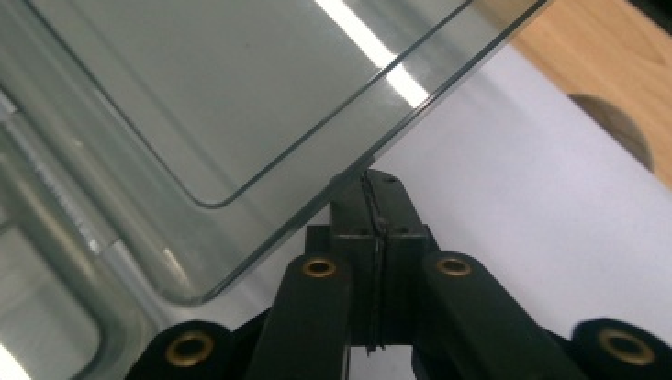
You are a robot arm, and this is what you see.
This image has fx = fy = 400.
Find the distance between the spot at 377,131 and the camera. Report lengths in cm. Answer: 11 cm
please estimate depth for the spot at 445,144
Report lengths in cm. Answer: 13 cm
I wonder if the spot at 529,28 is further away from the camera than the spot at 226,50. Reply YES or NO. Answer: YES
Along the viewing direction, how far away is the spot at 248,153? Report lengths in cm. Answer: 9 cm
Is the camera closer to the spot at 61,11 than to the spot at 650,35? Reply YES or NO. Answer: YES
